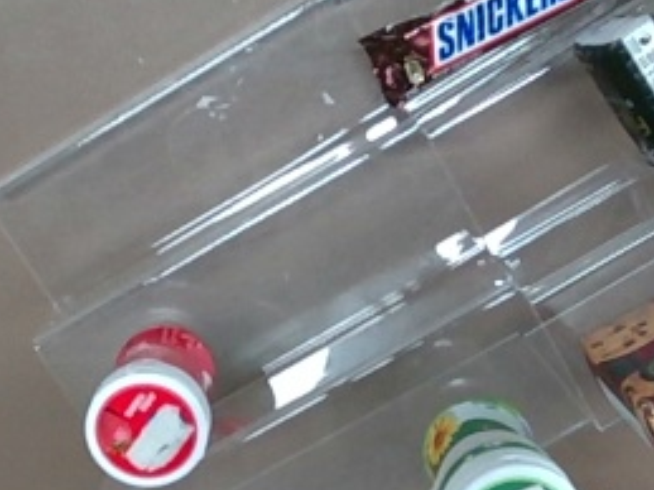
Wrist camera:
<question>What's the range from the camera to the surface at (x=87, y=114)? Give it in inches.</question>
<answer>It's about 21.7 in away.</answer>
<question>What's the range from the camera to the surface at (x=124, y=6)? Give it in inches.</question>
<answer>It's about 21.4 in away.</answer>
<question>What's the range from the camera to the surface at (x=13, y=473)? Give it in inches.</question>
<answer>It's about 23.3 in away.</answer>
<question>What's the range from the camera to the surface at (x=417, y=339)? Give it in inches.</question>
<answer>It's about 19.9 in away.</answer>
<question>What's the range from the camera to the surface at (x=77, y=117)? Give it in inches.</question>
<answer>It's about 21.7 in away.</answer>
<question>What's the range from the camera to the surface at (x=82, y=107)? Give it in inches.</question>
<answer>It's about 21.7 in away.</answer>
